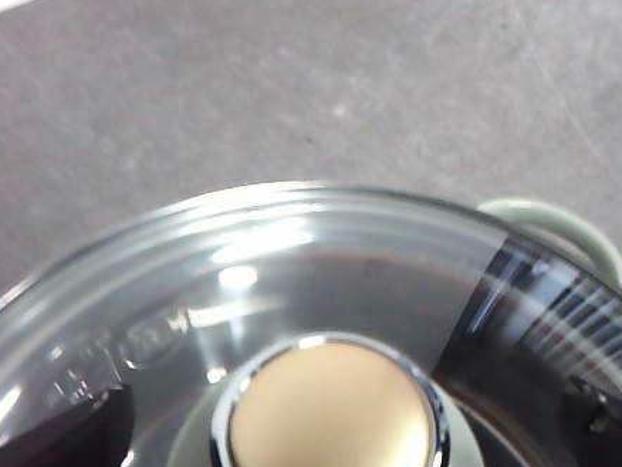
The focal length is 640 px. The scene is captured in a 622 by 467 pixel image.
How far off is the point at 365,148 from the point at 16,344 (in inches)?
11.78

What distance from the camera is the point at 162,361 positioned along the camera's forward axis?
21.7 centimetres

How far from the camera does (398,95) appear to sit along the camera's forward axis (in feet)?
1.61

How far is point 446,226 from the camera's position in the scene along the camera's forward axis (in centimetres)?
23.5

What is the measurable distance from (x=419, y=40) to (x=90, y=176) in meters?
0.28

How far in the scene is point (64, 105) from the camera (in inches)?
18.83

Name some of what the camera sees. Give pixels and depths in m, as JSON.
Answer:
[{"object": "knob", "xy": [331, 456], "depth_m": 0.118}]

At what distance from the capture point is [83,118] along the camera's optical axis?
46.9cm

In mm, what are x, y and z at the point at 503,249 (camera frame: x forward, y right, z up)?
(230, 70, -6)

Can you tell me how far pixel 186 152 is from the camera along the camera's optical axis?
447 mm

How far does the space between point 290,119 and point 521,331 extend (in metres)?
0.29

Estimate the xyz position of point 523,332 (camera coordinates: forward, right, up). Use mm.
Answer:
(225, 76, -36)

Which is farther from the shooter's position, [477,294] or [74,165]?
[74,165]

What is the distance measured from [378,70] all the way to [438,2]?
11.5 centimetres

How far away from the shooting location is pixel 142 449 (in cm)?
21.2

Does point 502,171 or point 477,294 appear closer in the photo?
point 477,294

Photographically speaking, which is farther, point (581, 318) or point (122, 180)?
point (122, 180)

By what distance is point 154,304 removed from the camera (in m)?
0.22
